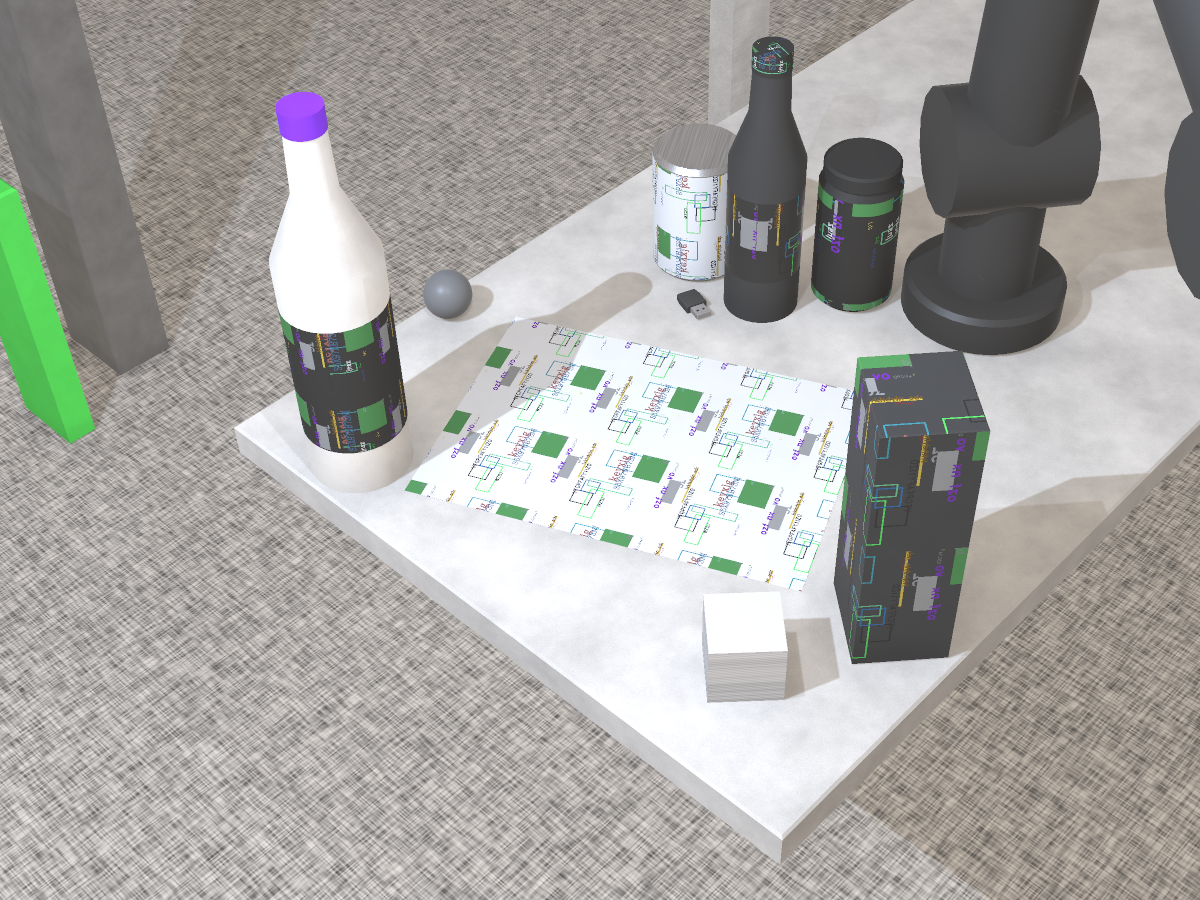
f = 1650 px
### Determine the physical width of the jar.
0.06 metres.

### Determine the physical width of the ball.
0.04 metres.

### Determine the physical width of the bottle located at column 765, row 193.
0.06 metres.

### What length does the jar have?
0.14 metres.

